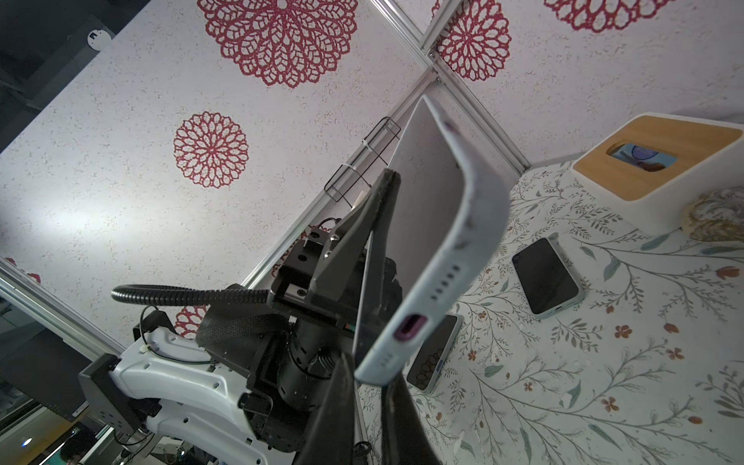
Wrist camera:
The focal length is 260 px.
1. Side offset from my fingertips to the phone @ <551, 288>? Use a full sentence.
The off-center distance of the phone @ <551, 288> from the gripper centerline is 27.7 cm right.
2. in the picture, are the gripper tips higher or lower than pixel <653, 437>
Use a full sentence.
In the picture, the gripper tips appear higher than pixel <653, 437>.
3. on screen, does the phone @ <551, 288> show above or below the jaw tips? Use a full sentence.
The phone @ <551, 288> appears above the jaw tips in the photo.
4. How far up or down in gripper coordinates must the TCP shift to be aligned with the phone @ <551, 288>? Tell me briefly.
It's 16.7 cm down in the gripper's frame.
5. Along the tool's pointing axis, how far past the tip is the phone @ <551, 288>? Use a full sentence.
The forward distance from the fingertips along the tool axis to the phone @ <551, 288> is 25.8 cm.
